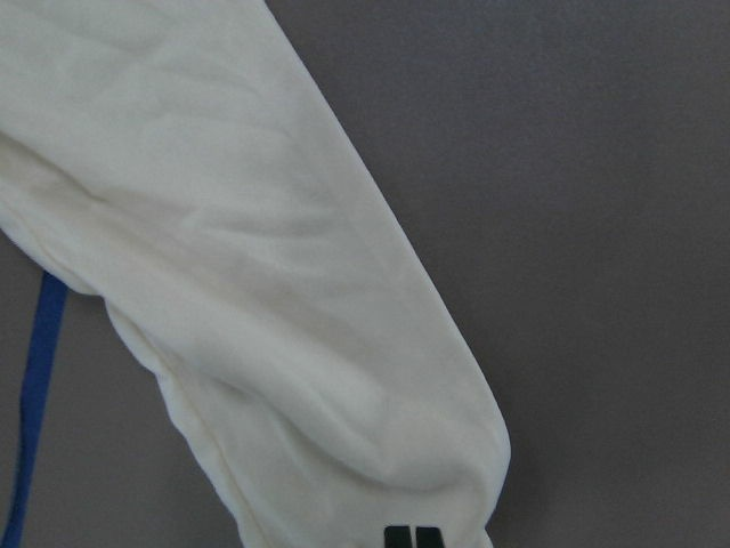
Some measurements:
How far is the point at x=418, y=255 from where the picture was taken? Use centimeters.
18 centimeters from the camera.
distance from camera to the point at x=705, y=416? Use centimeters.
Estimated at 18 centimeters.
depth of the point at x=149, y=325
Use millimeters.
I'd estimate 181 millimeters.
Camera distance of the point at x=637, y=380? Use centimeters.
I'd say 18 centimeters.
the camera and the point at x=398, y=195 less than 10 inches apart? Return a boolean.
True
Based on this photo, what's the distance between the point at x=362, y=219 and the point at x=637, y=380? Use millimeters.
Close to 108 millimeters.
